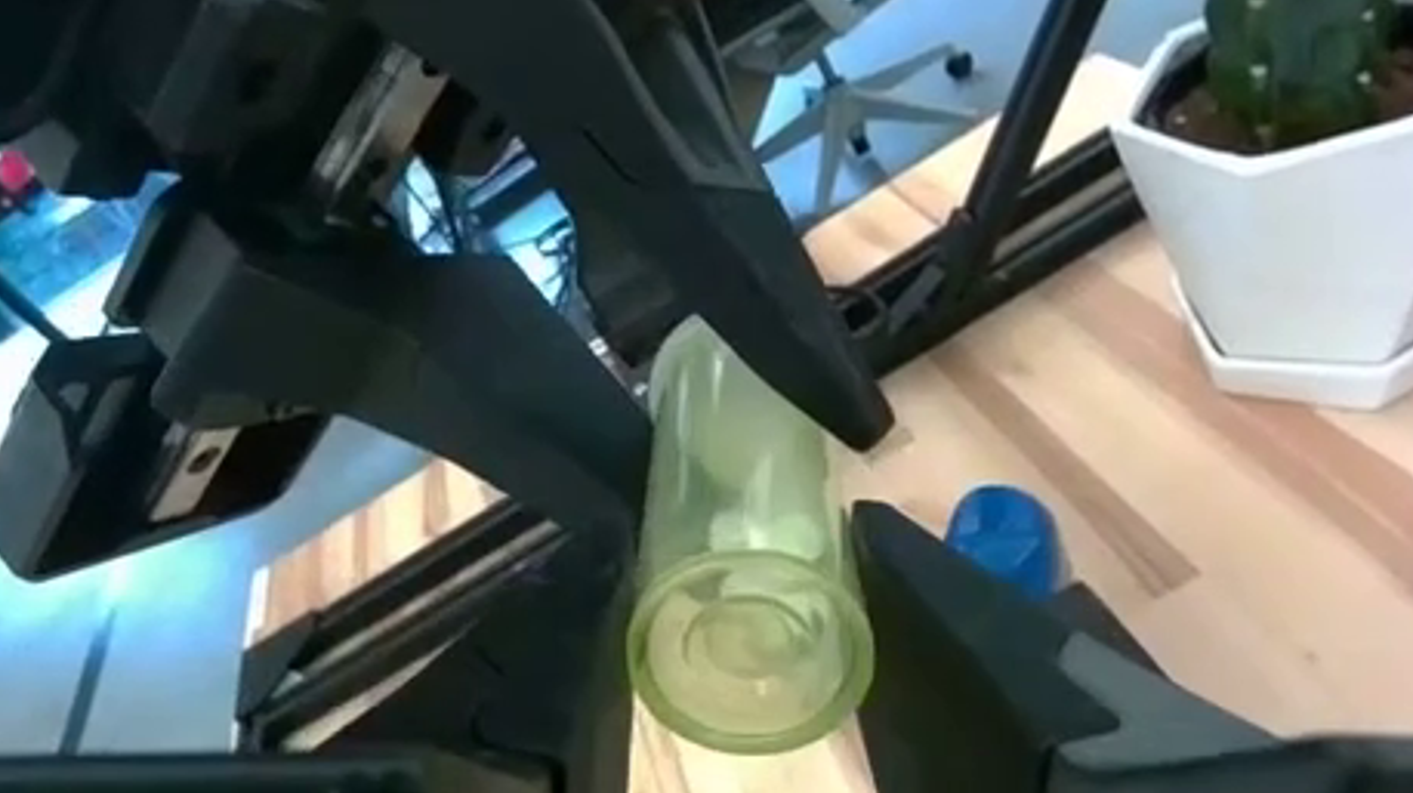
the small bottle seen at (x=745, y=634)_width (meters) ... 0.020
sensor-to-small bottle seen at (x=745, y=634) distance (meters) ... 0.091
